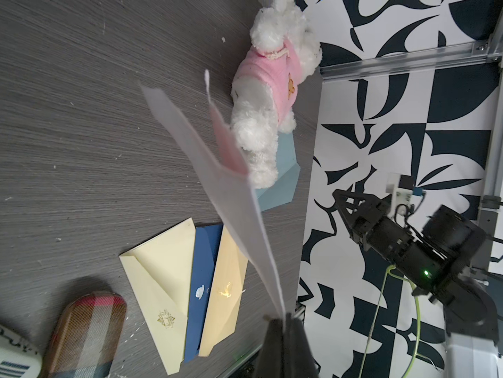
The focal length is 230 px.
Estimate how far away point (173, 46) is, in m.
0.319
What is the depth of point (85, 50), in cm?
24.2
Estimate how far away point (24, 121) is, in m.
0.213
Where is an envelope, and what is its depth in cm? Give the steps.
Pixel: (231, 261)
Edge pixels: (210, 291), (241, 296)
Span in the image = √((241 - 210)² + (296 - 291)²) = 31 px
Physical span ≈ 5.6 cm
Depth = focal length · physical span / span in the image = 230 · 5.6 / 31 = 41.5 cm
